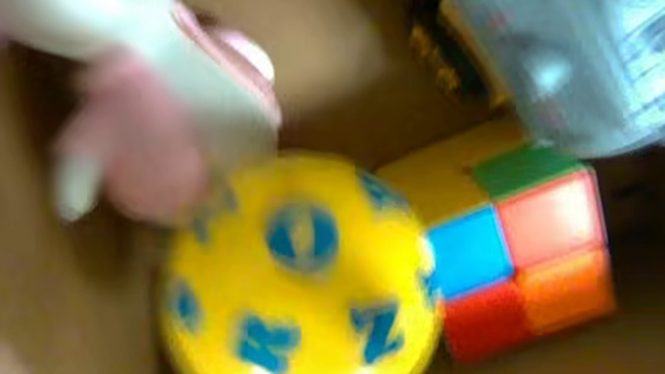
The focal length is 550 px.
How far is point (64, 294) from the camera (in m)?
0.142
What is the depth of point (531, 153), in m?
0.150
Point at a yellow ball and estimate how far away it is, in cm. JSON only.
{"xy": [298, 316], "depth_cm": 13.7}
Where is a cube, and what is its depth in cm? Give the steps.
Location: (567, 290)
Opposite edges: (524, 305), (611, 278)
Apparent size = √((611 − 524)² + (305 − 278)²) = 91 px
Real size ≈ 2.5 cm
Distance from the camera = focal length × real size ÷ apparent size = 550 × 2.5 ÷ 91 = 15.1 cm
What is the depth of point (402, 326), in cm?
13.7
